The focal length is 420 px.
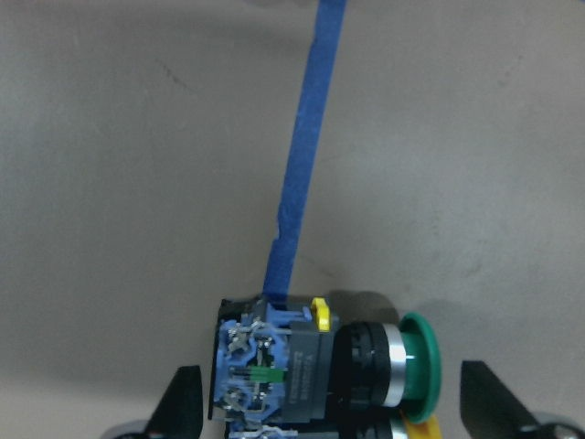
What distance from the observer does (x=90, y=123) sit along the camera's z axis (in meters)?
0.15

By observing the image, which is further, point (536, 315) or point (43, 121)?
point (536, 315)

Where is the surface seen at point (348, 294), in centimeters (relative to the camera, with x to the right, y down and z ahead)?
(2.2, 3.0, 17.3)

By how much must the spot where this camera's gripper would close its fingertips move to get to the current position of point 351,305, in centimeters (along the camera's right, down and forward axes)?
(1.1, -2.3, 1.3)

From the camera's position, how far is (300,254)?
0.17 meters

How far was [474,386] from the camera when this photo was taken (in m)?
0.13

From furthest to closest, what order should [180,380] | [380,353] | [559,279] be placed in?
1. [559,279]
2. [380,353]
3. [180,380]

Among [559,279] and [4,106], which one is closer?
[4,106]

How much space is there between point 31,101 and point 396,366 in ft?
0.52

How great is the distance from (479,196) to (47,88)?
0.549 feet

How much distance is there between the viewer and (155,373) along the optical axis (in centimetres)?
16.5

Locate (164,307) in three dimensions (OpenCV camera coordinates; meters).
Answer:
(-0.050, 0.033, 0.162)

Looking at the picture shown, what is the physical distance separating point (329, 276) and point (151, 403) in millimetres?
86

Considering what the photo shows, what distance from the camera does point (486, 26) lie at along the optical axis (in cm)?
16.6

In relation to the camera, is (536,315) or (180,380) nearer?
(180,380)

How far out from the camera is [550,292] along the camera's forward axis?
18.7 cm

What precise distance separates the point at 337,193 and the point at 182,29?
0.267ft

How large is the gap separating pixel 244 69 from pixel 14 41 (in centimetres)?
7.7

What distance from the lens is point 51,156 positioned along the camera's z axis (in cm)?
14.8

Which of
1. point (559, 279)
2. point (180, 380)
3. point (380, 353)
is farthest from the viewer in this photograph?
point (559, 279)

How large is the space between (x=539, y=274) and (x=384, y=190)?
81 mm

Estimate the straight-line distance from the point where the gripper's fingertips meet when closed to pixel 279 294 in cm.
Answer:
3.5

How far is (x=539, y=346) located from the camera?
0.19 m

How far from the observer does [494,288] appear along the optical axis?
18.2cm

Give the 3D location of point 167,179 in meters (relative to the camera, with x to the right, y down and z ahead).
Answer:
(-0.047, -0.015, 0.155)

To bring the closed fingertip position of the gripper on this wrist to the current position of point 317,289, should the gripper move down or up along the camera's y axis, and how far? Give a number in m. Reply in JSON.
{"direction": "up", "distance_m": 0.030}

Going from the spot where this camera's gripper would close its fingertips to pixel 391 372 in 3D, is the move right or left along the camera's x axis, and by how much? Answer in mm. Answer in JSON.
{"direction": "right", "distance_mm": 23}
